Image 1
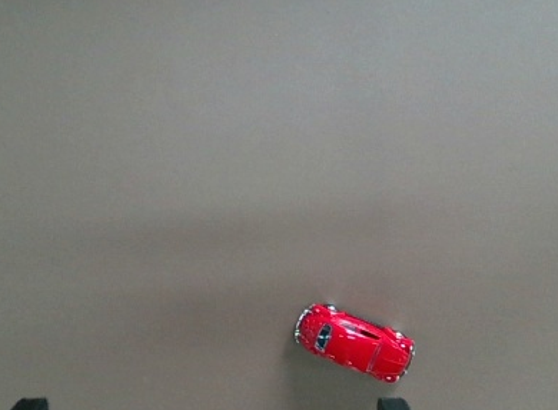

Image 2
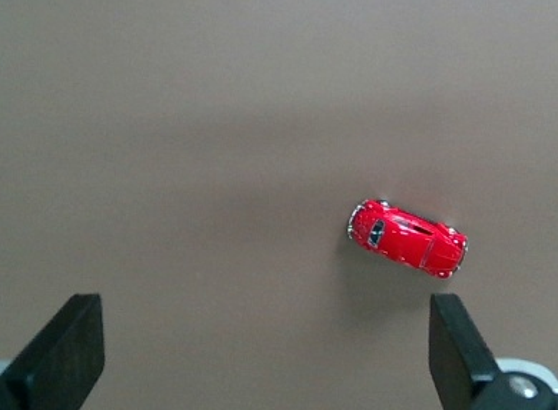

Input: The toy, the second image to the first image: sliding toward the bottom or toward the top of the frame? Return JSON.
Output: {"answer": "toward the bottom"}
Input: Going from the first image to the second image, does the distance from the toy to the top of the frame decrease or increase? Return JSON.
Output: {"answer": "decrease"}
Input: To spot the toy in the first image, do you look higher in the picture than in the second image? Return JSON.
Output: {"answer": "no"}
